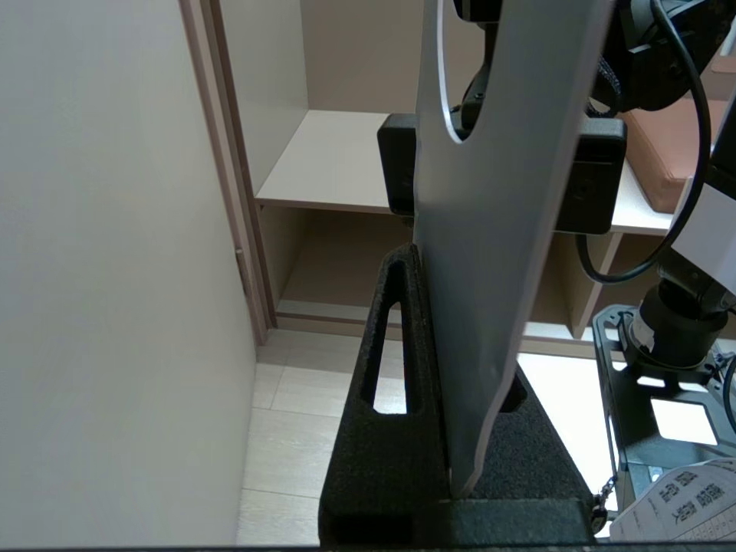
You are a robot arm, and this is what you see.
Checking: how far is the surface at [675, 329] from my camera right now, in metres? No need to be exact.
0.53 metres
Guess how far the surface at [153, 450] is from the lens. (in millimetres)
559 millimetres
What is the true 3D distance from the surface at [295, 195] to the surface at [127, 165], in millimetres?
564 millimetres
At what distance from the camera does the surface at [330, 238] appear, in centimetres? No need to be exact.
156 centimetres
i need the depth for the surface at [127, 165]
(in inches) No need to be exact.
22 inches
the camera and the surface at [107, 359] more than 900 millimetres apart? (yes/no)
no
